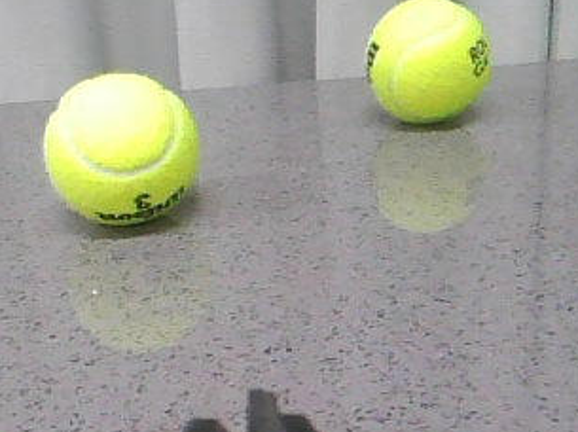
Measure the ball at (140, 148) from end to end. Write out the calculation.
True size ≈ 6.6 cm
Edges: (44, 148), (198, 148)
Apparent size = 198 - 44 = 154 px
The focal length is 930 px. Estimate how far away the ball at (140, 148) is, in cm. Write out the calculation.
Distance = focal length · true size / apparent size = 930 · 6.6 / 154 = 39.9 cm
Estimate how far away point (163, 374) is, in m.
0.299
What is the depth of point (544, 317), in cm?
31.1
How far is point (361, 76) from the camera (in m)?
0.645
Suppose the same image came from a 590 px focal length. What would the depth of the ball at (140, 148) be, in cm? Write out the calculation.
Distance = focal length · true size / apparent size = 590 · 6.6 / 154 = 25.3 cm
